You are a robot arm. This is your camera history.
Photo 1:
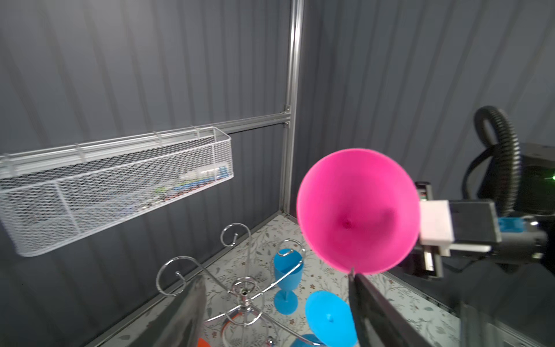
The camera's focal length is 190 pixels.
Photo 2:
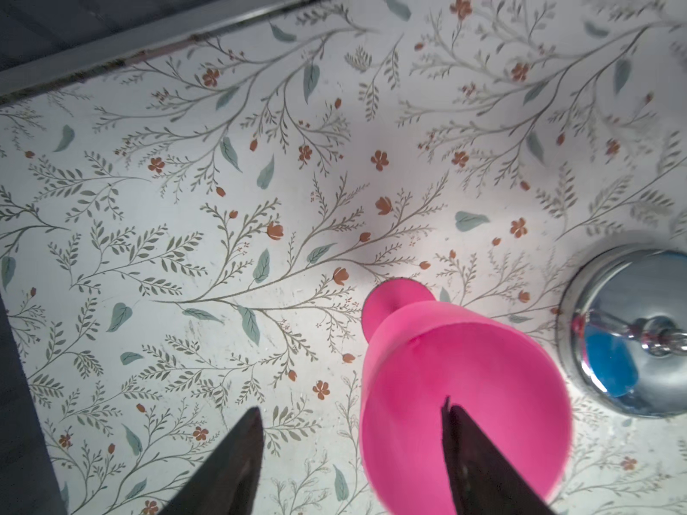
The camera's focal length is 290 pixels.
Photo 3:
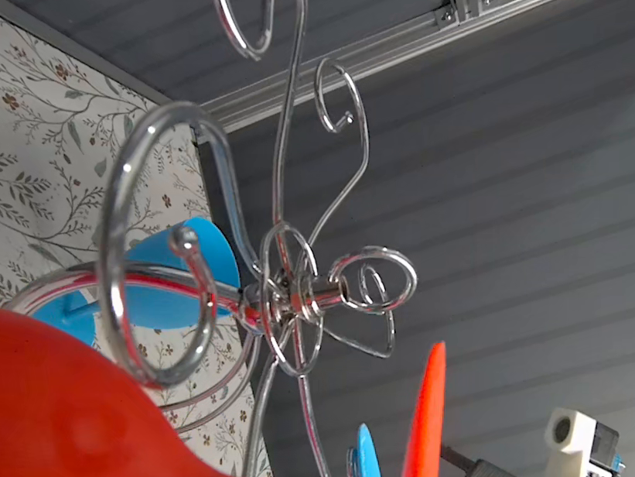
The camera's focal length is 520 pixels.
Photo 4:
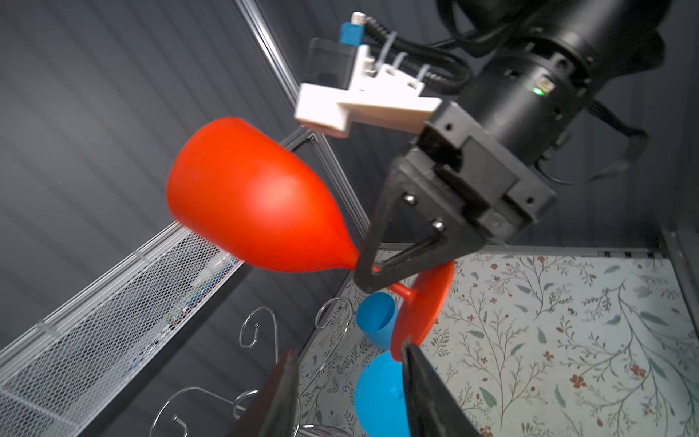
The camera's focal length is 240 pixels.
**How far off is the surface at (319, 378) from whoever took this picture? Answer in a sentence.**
Seen from the camera, the surface at (319, 378) lies at a depth of 61.7 centimetres.

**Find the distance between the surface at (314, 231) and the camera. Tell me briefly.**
The surface at (314, 231) is at a depth of 14.4 centimetres.

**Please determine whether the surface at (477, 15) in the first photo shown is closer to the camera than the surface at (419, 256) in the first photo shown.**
No.

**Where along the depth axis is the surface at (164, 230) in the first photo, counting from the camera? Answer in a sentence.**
Seen from the camera, the surface at (164, 230) in the first photo lies at a depth of 58.5 centimetres.

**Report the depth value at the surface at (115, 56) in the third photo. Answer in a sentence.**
Along the camera's viewing axis, the surface at (115, 56) in the third photo is 75.8 centimetres out.

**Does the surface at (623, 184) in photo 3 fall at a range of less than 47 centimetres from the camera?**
No.

